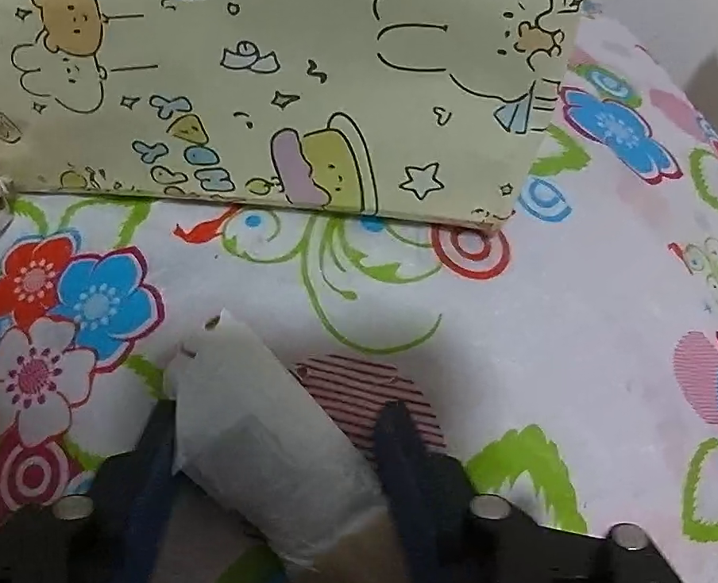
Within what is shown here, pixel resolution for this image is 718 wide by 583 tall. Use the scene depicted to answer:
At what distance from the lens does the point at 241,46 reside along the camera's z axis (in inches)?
4.43

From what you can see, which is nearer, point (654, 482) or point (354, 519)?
point (354, 519)

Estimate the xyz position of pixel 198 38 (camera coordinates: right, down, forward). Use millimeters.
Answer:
(-39, -66, 109)

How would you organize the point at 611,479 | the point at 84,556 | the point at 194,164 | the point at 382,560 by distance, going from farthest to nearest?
the point at 194,164, the point at 611,479, the point at 382,560, the point at 84,556

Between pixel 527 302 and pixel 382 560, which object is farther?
pixel 527 302

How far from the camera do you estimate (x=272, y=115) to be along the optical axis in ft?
0.43

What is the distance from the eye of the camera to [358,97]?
127mm

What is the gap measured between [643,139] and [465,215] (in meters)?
0.17

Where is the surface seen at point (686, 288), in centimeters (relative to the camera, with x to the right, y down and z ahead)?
(14.2, -0.1, 17.6)

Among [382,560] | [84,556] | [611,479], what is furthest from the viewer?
[611,479]

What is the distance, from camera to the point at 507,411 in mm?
135

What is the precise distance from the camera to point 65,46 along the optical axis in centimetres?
10.3

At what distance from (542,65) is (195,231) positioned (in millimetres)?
122

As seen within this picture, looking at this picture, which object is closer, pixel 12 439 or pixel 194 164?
pixel 12 439

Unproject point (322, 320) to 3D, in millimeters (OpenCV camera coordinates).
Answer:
(-11, 8, 145)

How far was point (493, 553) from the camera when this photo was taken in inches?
2.77

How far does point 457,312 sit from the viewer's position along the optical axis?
0.15m

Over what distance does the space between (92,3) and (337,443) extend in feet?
0.41

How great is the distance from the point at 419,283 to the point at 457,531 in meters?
0.09

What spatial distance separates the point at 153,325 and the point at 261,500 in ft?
0.22

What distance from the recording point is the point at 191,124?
13.1 centimetres

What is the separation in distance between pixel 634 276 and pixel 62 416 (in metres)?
0.21

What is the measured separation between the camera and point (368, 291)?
0.15 metres
